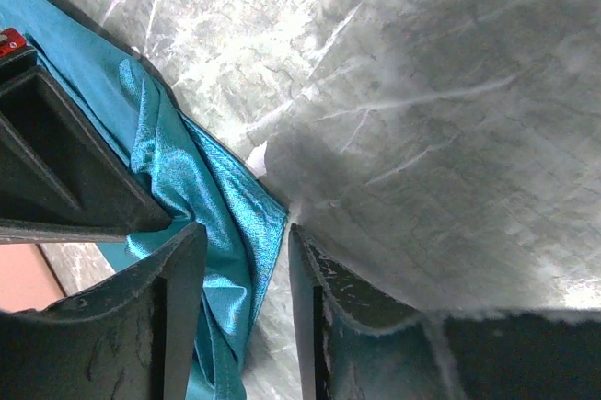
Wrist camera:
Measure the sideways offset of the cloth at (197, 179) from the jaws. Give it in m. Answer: 0.022 m left
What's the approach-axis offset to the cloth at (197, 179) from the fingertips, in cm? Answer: Roughly 2.7 cm
